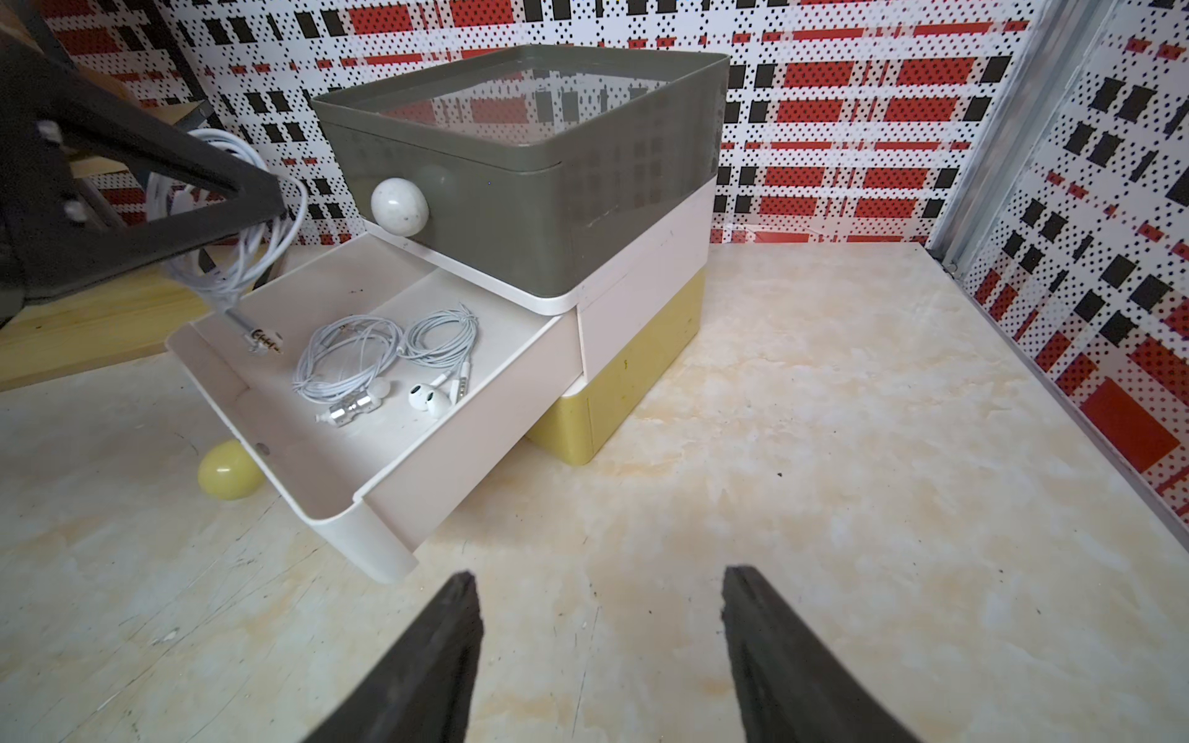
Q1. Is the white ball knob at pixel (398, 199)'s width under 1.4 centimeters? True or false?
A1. false

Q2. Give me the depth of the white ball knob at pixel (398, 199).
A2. 22.3 centimeters

